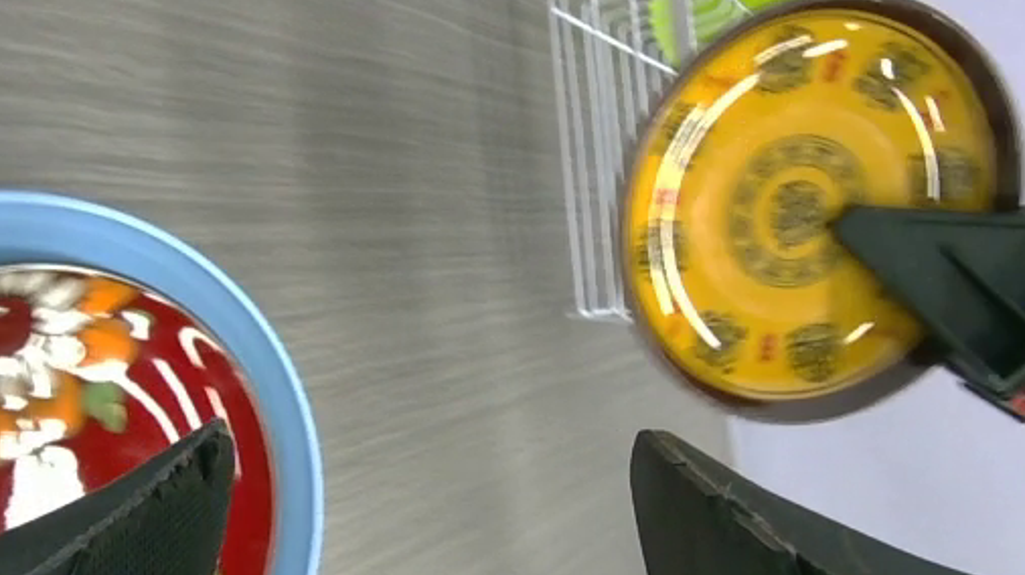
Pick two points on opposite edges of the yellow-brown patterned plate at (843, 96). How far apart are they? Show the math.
Actual size ≈ 14.5 cm
Edges: (685, 374), (934, 15)
Size in pixels = √((934 − 685)² + (374 − 15)²) = 437 px
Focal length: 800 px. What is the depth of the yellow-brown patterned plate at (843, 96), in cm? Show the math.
Distance from the camera = focal length × actual size / size in pixels = 800 × 14.5 / 437 = 26.5 cm
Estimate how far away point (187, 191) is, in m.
0.301
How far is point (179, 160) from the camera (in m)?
0.299
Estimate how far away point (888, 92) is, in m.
0.273
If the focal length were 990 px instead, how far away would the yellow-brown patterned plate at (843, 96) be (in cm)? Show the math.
Distance from the camera = focal length × actual size / size in pixels = 990 × 14.5 / 437 = 32.8 cm
